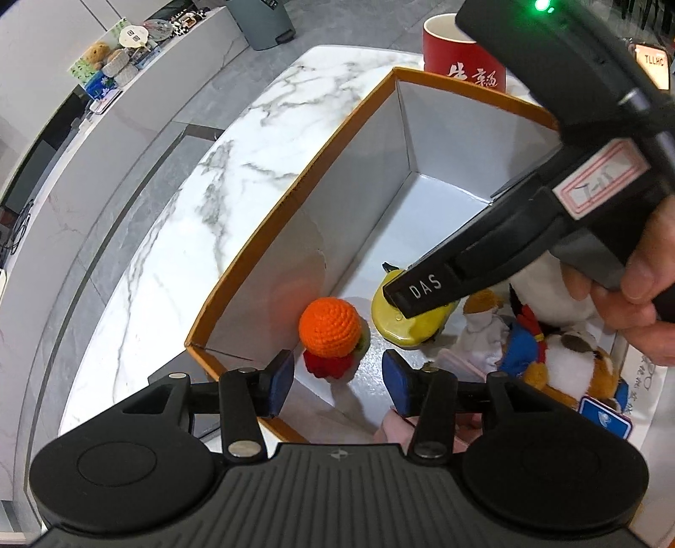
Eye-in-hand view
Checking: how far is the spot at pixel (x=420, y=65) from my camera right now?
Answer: The depth is 0.309 meters.
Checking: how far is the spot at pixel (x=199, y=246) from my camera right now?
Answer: The depth is 0.291 meters.
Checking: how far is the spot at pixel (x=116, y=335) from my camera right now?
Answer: The depth is 0.288 meters.
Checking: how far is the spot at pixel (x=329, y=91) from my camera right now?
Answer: The depth is 0.330 meters.
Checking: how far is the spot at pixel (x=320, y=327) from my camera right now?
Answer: The depth is 0.187 meters.
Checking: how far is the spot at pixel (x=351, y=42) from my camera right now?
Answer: The depth is 1.093 meters.
